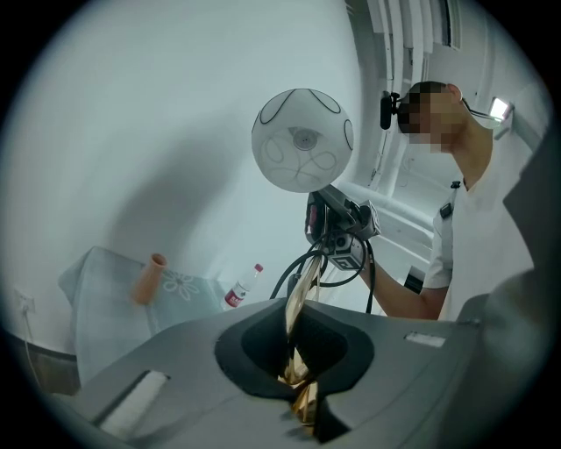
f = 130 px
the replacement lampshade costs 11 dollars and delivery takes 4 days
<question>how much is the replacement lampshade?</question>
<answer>it costs 11 dollars.</answer>
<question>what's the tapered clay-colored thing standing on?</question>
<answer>a pale blue cloth</answer>
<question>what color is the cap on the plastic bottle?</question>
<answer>the cap is red.</answer>
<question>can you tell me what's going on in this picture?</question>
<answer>a fisheye view of a person in white holding a device with black cables near a round white patterned object, with a cloth-covered table, a bottle and an orange-brown vase-like item off to the left.</answer>
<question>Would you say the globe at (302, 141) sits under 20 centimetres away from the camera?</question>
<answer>Yep</answer>
